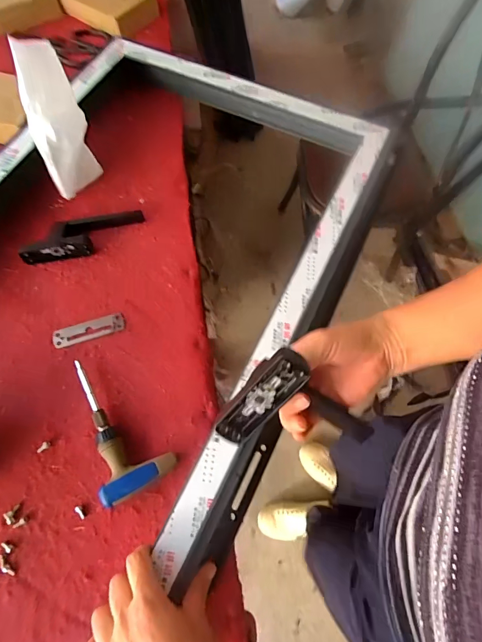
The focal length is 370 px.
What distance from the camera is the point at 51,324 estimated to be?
529 mm

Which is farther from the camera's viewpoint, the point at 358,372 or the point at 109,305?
the point at 109,305

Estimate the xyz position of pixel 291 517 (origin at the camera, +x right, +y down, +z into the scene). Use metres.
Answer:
(0.145, 0.569, 1.084)

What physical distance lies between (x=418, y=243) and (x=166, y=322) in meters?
1.35

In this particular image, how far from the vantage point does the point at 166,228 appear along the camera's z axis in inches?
22.91

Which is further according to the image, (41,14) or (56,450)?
(41,14)

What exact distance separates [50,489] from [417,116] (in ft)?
4.47

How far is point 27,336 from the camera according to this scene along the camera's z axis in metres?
0.52

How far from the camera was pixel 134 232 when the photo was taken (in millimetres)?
582

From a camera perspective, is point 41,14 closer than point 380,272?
Yes

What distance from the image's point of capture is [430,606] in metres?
0.17

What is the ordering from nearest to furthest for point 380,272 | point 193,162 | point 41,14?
1. point 41,14
2. point 380,272
3. point 193,162

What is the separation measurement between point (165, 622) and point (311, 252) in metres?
0.42

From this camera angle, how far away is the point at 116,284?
21.42 inches

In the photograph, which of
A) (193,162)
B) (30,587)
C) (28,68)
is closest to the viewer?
(30,587)

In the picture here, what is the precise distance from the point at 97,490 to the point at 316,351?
0.31 metres

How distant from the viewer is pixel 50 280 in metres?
0.55

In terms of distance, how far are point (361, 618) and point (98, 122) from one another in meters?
0.82

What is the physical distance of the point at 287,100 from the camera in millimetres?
610

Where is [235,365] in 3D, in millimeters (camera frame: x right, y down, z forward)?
(-20, 161, 1352)

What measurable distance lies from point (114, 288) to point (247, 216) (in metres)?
1.81

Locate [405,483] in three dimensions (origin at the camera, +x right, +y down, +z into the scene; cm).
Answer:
(15.1, 14.9, 34.4)

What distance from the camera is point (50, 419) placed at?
47.0 cm
